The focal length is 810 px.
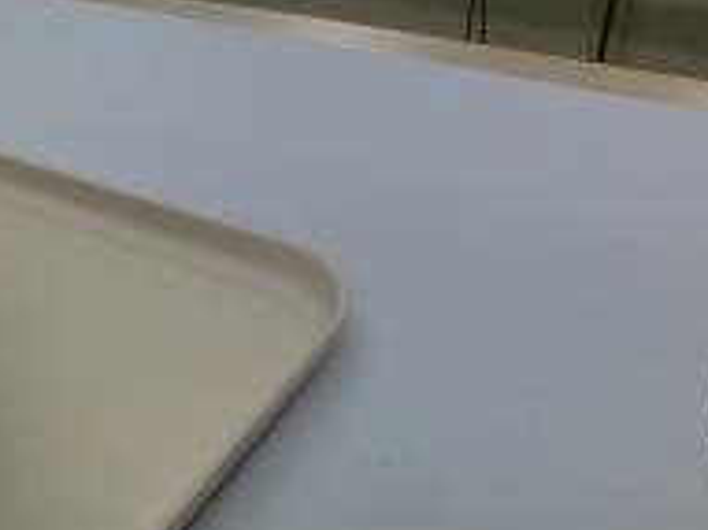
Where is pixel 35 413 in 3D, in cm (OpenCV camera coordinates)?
(-8.9, 4.1, 21.6)

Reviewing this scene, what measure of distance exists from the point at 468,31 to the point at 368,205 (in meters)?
1.383

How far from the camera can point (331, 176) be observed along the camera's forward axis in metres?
0.346

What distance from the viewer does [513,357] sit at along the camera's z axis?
252 mm

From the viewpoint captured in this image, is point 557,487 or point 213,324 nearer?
point 557,487

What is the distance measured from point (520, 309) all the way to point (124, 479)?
14.0cm

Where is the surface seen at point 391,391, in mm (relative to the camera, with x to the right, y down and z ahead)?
(10, 37, 237)

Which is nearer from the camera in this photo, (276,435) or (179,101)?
(276,435)

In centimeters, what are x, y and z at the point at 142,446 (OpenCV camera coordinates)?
(-5.6, 4.8, 20.9)

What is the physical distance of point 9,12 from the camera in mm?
522

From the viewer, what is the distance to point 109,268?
274 mm

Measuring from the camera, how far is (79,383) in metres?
0.227

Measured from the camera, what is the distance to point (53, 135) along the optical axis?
1.205 feet

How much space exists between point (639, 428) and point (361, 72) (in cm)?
27.4

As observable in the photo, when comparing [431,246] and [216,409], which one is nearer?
[216,409]

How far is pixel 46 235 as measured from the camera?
289 millimetres

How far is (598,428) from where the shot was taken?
0.752 feet

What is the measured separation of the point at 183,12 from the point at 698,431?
0.555m

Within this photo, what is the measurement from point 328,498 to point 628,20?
1490 mm

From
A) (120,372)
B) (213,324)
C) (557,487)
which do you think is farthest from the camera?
(213,324)

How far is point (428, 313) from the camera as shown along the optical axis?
269mm

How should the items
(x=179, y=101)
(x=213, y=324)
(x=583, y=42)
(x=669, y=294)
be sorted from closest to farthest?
1. (x=213, y=324)
2. (x=669, y=294)
3. (x=179, y=101)
4. (x=583, y=42)

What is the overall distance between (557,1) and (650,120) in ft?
3.995
